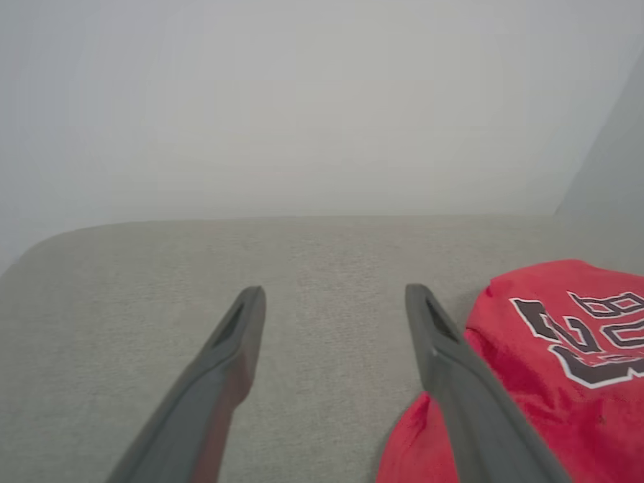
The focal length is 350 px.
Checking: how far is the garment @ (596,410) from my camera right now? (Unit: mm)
202
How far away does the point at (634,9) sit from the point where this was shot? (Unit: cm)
54.4
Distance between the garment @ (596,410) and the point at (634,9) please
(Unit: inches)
28.1
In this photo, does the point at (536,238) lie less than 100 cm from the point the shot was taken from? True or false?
True.
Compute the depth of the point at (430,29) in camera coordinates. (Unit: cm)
51.4
